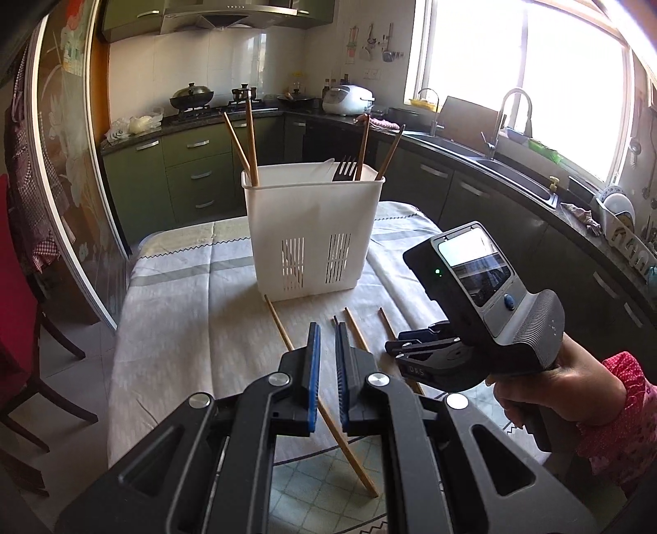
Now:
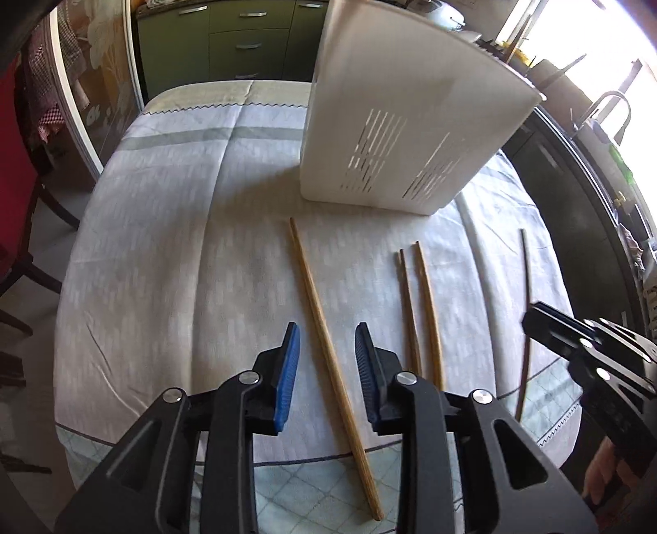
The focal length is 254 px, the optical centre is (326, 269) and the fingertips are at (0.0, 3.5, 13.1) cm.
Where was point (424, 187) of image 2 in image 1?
[338, 271]
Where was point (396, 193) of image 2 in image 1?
[322, 281]
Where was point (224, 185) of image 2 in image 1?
[214, 304]
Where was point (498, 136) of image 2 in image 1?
[364, 220]
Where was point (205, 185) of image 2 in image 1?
[202, 306]
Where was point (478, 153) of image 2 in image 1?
[358, 237]
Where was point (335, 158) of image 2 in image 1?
[276, 272]
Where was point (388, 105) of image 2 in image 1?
[291, 234]
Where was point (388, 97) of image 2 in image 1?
[288, 230]
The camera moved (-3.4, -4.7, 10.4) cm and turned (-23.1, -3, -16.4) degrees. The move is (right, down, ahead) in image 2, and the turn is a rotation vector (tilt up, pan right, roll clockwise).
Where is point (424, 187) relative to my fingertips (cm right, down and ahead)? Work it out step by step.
In image 1: (338, 271)
Lens distortion: too large to triangulate
Depth ≈ 18.3 cm
Right of the camera ≈ 7.8 cm
Down from the camera ≈ -6.5 cm
Offset = (right, down, depth) − fingertips = (7.8, -6.5, 18.3) − (0.0, 3.5, 13.1) = (7.8, -10.0, 5.2) cm
Would closing now pinch that exact spot? no
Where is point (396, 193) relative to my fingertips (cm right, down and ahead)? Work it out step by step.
In image 1: (322, 281)
Lens distortion: too large to triangulate
Depth ≈ 19.3 cm
Right of the camera ≈ 5.7 cm
Down from the camera ≈ -6.1 cm
Offset = (right, down, depth) − fingertips = (5.7, -6.1, 19.3) − (0.0, 3.5, 13.1) = (5.7, -9.6, 6.2) cm
Would closing now pinch that exact spot? no
